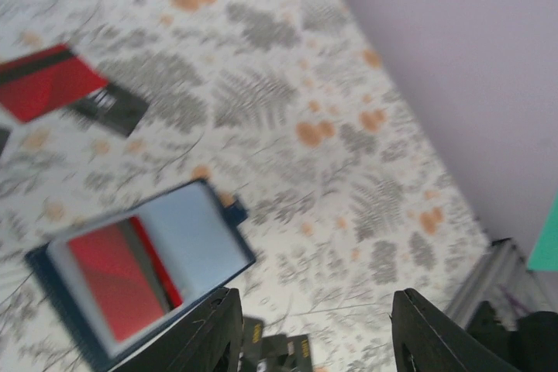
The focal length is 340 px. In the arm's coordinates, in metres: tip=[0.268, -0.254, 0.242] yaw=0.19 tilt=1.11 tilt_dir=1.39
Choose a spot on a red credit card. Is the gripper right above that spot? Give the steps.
Red credit card: pixel (38, 83)
Going straight down, the gripper lands at: (143, 357)
Offset right in the image ≈ -0.141 m
Offset up in the image ≈ 0.208 m
Image right, in the arm's axes = (cos(yaw), sin(yaw)) = (cos(0.19), sin(0.19)) = (0.982, 0.189)
Image up, in the arm's axes = (-sin(yaw), cos(yaw)) = (-0.189, 0.982)
Move = offset right × image right + offset up × image up = -0.141 × (0.982, 0.189) + 0.208 × (-0.189, 0.982) = (-0.178, 0.178) m
New position = tip + move = (0.268, -0.254) + (-0.178, 0.178) = (0.090, -0.076) m
Length of the move = √((-0.178)² + 0.178²) = 0.252 m
Lined up (within 0.02 m)? 0.252 ≥ 0.02, so no
